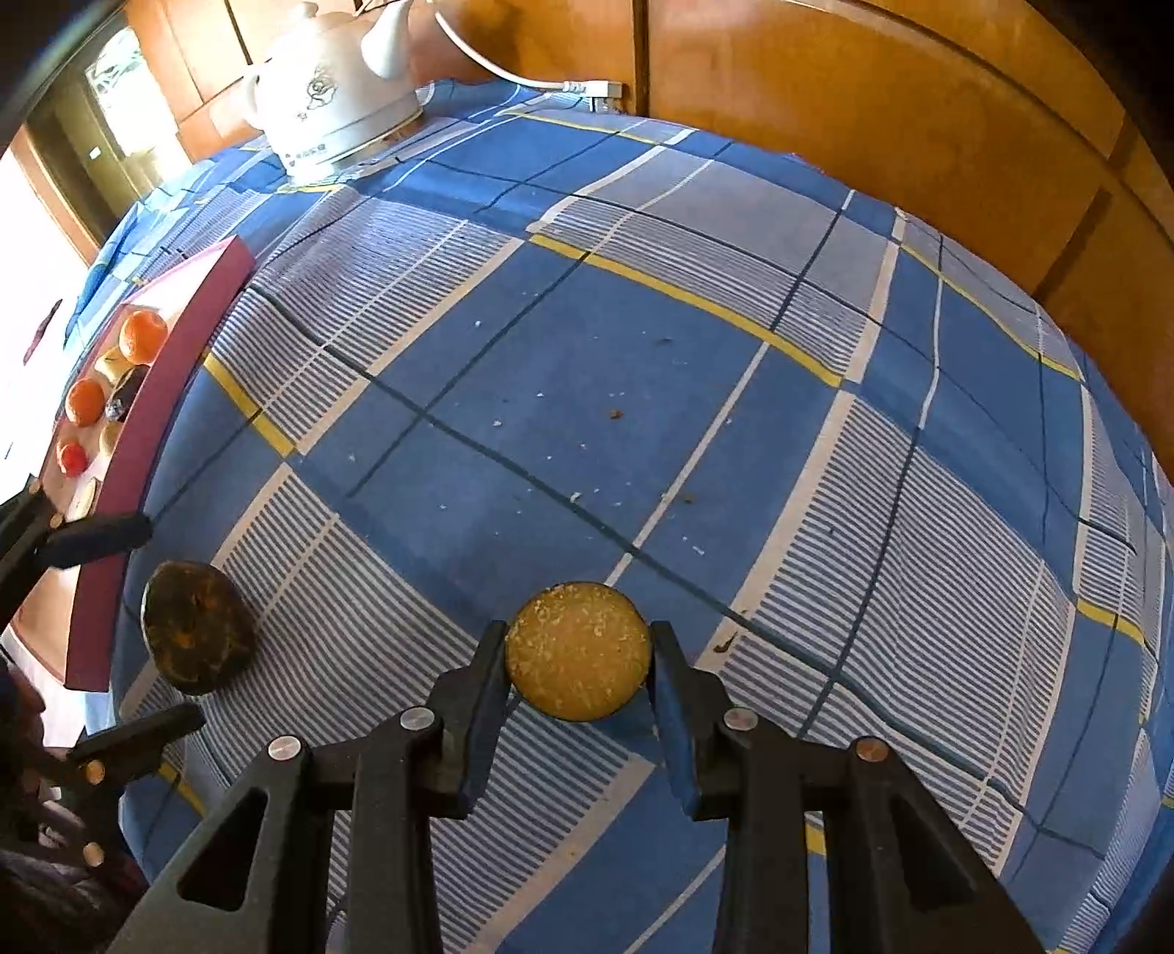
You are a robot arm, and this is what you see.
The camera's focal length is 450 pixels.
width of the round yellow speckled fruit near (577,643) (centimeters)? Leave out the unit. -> 3.4
